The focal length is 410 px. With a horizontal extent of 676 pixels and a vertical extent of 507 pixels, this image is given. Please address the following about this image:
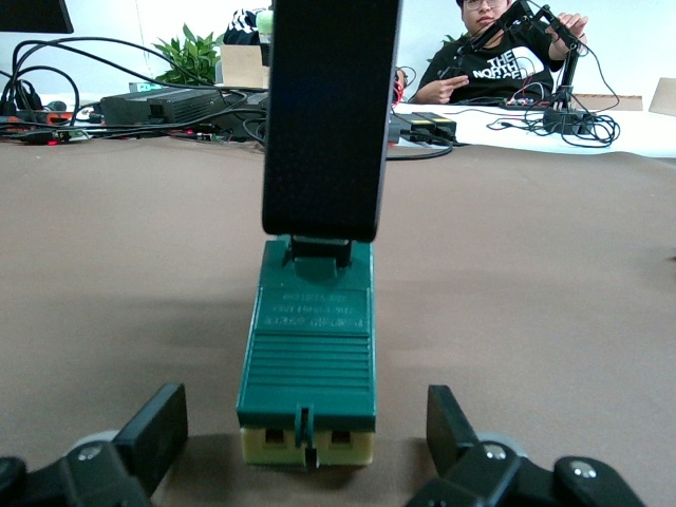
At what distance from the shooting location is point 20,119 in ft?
2.08

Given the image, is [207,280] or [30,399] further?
[207,280]

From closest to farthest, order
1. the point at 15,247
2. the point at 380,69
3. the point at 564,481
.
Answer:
the point at 564,481
the point at 380,69
the point at 15,247

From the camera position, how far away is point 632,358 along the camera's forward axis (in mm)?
193

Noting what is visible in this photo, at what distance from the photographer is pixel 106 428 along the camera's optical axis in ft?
0.50

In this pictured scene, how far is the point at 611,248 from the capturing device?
30.5cm

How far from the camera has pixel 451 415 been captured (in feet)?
0.41

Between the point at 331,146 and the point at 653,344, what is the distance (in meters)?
0.19

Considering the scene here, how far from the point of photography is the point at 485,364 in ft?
0.61

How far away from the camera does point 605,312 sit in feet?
0.75

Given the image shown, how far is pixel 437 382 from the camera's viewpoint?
17.7 centimetres

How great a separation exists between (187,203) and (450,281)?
0.807 ft

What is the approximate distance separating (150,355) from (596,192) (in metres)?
0.45

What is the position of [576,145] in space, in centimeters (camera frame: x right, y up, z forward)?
(38.8, 18.7, 67.0)

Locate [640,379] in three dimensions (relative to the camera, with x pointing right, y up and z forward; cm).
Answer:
(13.4, -5.4, 18.1)

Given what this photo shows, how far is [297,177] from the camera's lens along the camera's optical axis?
128mm

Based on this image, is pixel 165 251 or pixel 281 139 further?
pixel 165 251

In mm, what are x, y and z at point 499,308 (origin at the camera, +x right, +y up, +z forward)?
(89, -28, 230)

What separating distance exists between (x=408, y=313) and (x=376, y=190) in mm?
112

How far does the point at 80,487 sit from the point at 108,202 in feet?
1.09

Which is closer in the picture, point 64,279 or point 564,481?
point 564,481

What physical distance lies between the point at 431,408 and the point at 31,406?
15.5 cm

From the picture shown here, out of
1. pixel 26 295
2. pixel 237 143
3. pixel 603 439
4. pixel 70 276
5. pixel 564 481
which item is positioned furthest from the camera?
pixel 237 143
